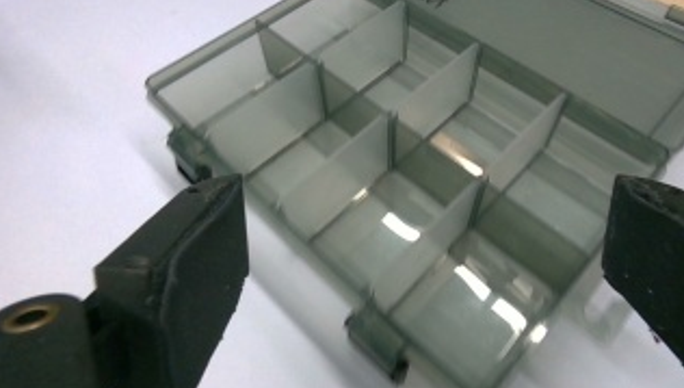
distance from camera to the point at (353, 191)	21.8 centimeters
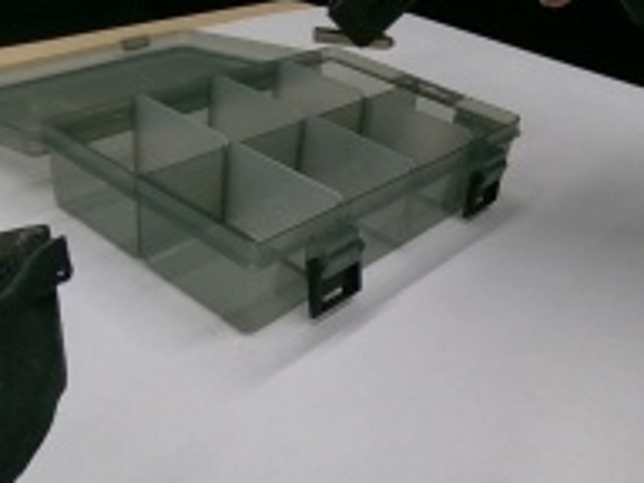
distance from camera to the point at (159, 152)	33.6 centimeters
